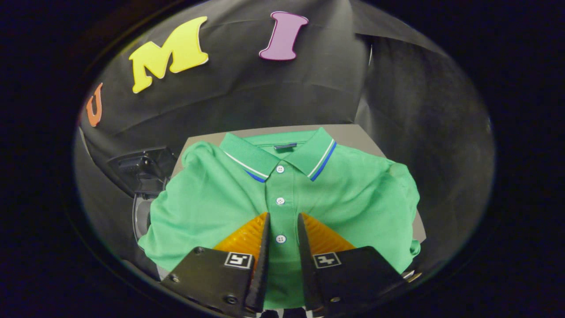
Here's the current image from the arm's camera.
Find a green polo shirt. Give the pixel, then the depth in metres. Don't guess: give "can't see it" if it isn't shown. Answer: <212, 198>, 0.136 m
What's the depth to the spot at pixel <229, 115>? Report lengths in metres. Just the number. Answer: 0.552
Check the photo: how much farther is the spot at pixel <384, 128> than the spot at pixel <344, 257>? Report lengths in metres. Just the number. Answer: 0.403
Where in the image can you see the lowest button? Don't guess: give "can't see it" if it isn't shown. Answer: <280, 239>
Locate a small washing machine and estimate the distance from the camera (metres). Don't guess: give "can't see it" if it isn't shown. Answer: can't see it
